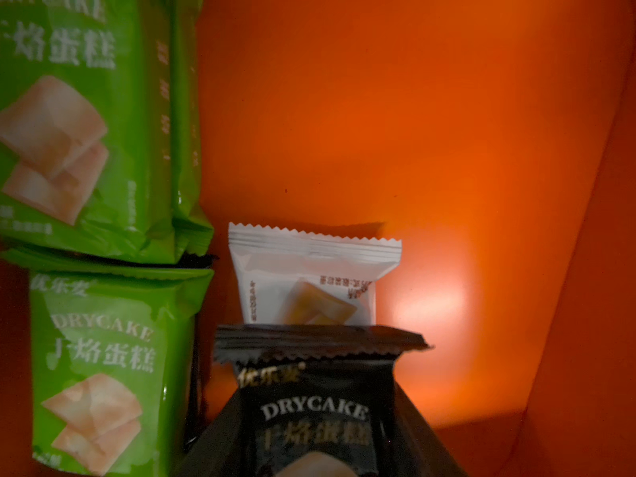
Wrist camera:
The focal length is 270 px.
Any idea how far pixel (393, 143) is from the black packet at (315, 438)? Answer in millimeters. 84 mm.
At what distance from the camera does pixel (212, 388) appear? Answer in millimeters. 110 mm.
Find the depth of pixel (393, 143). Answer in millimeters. 91 mm.
